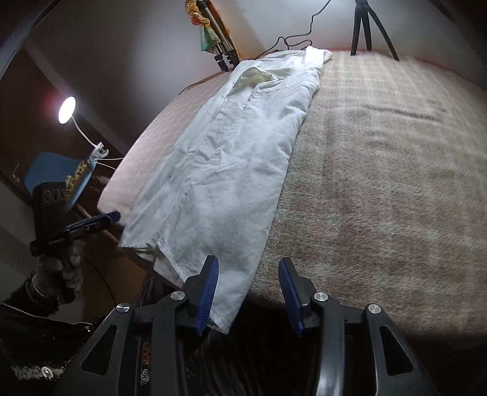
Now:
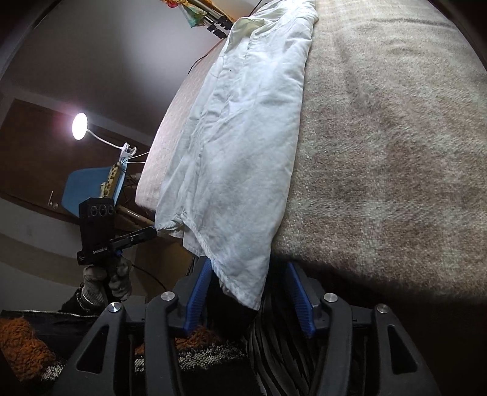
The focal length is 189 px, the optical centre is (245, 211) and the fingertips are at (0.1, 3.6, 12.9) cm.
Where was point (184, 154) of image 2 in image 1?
[166, 183]
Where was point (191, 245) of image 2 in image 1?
[165, 271]
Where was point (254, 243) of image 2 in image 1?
[235, 283]
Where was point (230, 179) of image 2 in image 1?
[218, 229]
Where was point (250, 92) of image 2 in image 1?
[243, 149]
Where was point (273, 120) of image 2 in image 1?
[261, 188]
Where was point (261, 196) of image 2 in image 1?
[245, 250]
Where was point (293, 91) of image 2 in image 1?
[281, 164]
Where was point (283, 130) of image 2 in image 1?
[268, 199]
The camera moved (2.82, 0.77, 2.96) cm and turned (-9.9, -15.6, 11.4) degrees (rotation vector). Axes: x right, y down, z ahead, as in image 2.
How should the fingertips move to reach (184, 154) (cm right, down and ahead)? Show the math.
Same point in image 1: (166, 183)
Lens distortion: too large to triangulate
Depth by eye ≈ 23.9 cm
Right of the camera ≈ -8.2 cm
Down from the camera ≈ -7.7 cm
Offset = (right, down, depth) - fingertips = (-8.2, -7.7, 23.9) - (0.1, 3.6, 12.9) = (-8.3, -11.3, 11.0) cm
Would closing now pinch that exact spot? no
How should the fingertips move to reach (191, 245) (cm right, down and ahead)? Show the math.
Same point in image 1: (165, 271)
Lens distortion: too large to triangulate
Depth by eye ≈ 16.8 cm
Right of the camera ≈ -5.0 cm
Down from the camera ≈ 3.1 cm
Offset = (right, down, depth) - fingertips = (-5.0, 3.1, 16.8) - (0.1, 3.6, 12.9) = (-5.1, -0.5, 3.9) cm
Would closing now pinch that exact spot? no
